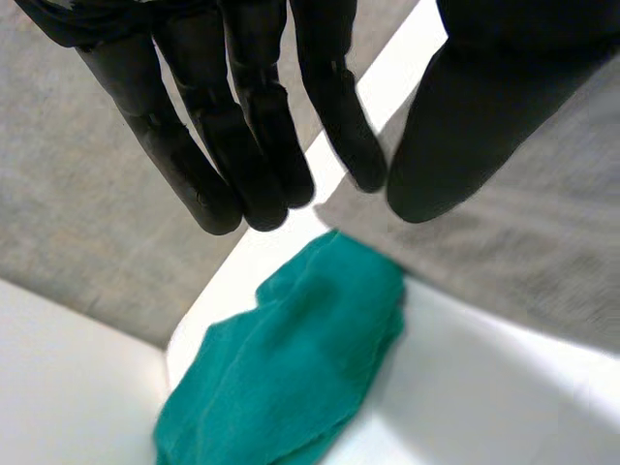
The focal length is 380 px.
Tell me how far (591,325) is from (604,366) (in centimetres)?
2.4

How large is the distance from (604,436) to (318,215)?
0.370 metres

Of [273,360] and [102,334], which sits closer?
[273,360]

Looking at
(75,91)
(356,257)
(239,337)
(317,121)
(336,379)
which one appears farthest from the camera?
(317,121)

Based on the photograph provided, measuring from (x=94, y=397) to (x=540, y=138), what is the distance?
541 millimetres

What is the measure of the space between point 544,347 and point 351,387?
0.117m

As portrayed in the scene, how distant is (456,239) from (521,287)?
0.069 meters

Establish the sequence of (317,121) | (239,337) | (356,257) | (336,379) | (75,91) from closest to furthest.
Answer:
1. (336,379)
2. (356,257)
3. (239,337)
4. (75,91)
5. (317,121)

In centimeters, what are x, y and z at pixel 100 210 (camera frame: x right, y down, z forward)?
(-31.6, -3.8, 56.6)

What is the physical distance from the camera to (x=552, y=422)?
191mm

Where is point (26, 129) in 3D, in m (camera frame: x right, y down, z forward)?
(-0.380, -0.142, 0.504)

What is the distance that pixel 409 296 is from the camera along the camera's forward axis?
303mm

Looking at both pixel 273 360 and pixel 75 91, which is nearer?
pixel 273 360

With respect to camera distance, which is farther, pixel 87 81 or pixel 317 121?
pixel 317 121

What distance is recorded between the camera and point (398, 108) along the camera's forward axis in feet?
1.660

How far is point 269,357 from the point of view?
26.5 cm

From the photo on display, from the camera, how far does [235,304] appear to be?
0.540 m

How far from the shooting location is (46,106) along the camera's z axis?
0.506 meters

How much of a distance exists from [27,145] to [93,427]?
0.375 meters

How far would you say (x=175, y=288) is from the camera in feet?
2.121

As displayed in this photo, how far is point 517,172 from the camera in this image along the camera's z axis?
0.292m

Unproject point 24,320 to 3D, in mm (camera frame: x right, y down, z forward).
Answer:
(-379, 112, 498)

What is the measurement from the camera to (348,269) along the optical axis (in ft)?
1.085
